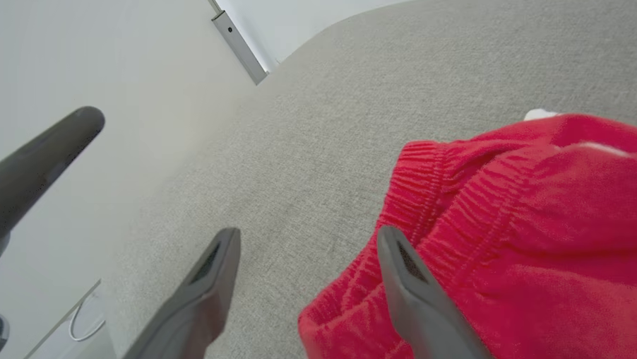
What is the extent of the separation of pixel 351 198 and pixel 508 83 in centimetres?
11.7

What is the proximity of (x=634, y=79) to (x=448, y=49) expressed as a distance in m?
0.156

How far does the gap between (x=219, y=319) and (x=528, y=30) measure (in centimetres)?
26.5

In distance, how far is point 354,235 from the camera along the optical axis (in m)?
0.209

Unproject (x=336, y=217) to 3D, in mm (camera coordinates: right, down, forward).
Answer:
(12, 25, 232)

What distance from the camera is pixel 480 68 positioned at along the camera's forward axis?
246 mm

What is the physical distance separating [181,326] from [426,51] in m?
0.314

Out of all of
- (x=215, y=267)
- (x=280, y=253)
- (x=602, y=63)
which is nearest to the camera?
(x=215, y=267)

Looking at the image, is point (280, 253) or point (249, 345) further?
point (280, 253)

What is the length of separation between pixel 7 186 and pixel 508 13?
322 millimetres

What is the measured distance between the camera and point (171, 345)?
0.215 feet

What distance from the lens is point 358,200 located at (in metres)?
0.229

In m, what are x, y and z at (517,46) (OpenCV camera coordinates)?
(0.131, -0.087, 0.238)

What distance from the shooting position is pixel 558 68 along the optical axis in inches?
7.71

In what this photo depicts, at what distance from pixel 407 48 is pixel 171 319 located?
13.38 inches

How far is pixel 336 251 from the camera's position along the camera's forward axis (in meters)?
0.209

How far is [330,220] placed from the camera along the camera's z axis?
23.5 cm

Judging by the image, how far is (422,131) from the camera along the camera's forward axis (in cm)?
23.3

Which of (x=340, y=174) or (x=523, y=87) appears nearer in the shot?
(x=523, y=87)

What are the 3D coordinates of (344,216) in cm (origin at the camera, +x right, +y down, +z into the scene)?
(1.7, 2.4, 22.7)

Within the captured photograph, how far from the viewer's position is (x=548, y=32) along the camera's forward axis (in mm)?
227

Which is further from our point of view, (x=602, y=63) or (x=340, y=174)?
(x=340, y=174)

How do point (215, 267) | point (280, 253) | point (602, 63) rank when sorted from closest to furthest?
point (215, 267) < point (602, 63) < point (280, 253)
